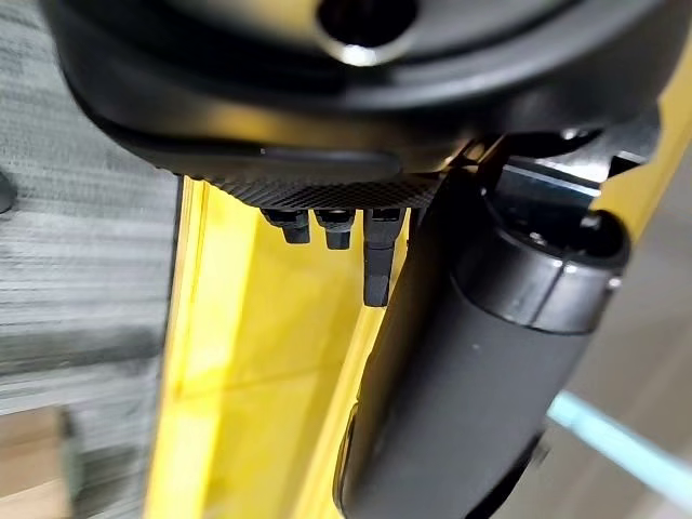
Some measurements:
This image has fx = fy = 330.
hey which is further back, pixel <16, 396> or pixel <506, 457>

pixel <16, 396>

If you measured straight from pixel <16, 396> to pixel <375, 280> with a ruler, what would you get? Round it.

32 inches

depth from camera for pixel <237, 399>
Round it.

27 inches

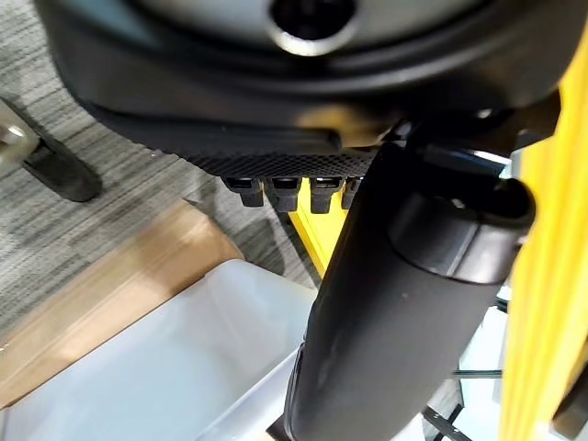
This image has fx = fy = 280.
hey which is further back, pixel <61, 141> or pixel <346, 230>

pixel <61, 141>

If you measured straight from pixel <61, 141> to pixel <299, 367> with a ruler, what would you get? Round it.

23 inches

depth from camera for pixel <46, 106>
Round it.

17 inches

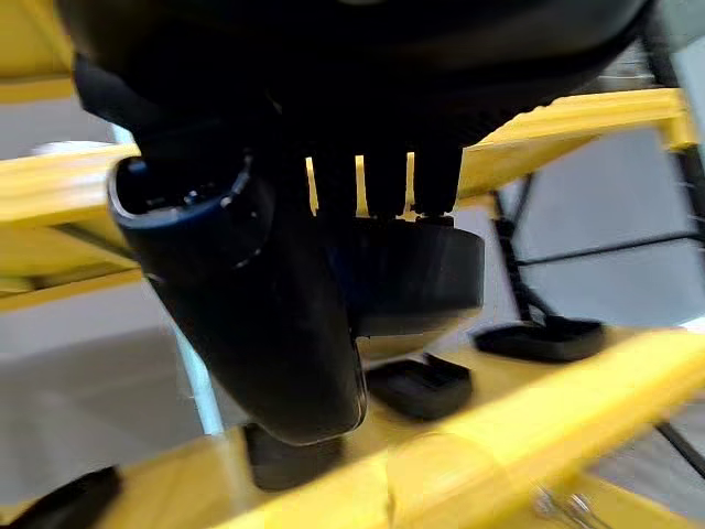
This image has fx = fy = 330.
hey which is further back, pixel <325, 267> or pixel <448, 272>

pixel <448, 272>

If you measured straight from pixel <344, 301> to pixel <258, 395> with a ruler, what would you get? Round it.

1 inch

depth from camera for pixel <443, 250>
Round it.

4 inches

